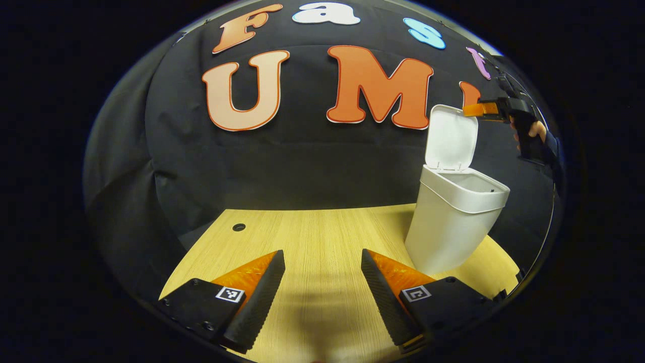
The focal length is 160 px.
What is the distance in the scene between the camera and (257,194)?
0.57 metres

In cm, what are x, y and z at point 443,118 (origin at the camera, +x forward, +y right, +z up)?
(31.1, 33.7, 21.1)

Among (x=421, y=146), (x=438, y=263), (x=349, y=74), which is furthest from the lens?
(x=421, y=146)

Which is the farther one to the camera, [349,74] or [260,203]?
[260,203]

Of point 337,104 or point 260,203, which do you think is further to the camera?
point 260,203

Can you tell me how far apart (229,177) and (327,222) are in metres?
0.40

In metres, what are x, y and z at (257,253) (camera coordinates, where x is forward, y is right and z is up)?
(0.407, -0.186, -0.223)

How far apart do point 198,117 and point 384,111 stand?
2.048 ft

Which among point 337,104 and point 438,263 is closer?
point 438,263

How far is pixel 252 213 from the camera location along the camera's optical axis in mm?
607

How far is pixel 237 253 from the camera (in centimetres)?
39.5

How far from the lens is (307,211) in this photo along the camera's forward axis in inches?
24.42

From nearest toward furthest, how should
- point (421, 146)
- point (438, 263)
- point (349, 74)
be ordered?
1. point (438, 263)
2. point (349, 74)
3. point (421, 146)

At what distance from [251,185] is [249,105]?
314 millimetres

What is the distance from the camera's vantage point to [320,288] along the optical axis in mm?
303

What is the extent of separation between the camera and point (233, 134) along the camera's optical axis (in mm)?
443

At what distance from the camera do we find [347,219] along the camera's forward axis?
0.57 meters

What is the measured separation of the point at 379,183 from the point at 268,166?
0.40 metres

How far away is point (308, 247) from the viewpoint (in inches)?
17.43

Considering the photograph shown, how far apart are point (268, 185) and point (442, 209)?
0.53 m

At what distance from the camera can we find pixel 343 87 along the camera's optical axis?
0.39 m

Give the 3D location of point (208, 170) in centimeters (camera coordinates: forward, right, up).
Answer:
(49.9, -42.3, 6.5)

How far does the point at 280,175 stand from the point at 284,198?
0.11 metres
